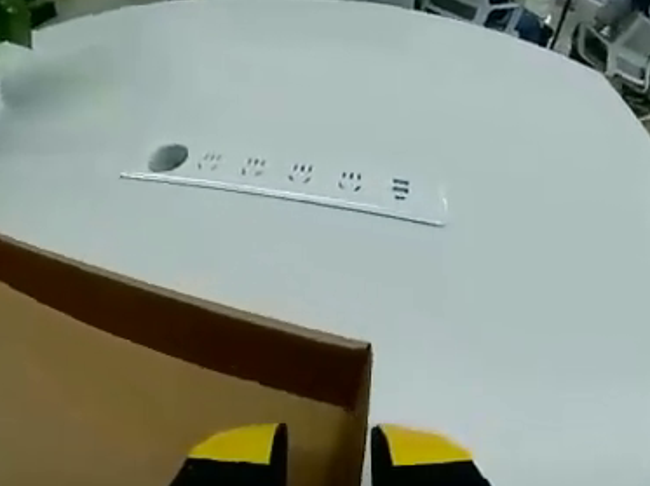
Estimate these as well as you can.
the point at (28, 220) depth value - 26.6 cm
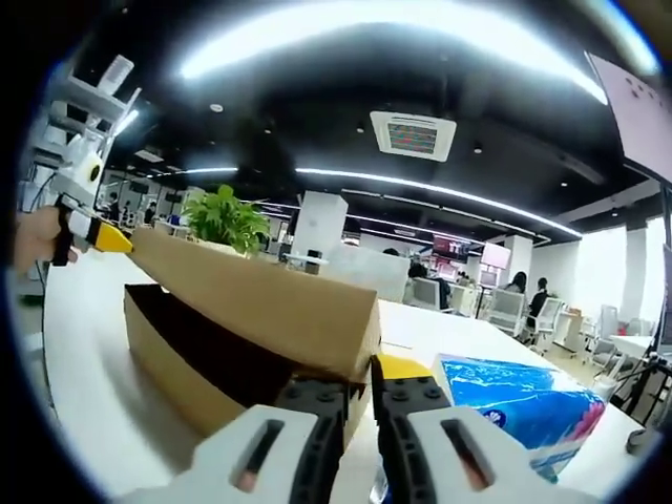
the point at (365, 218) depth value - 541.5 cm
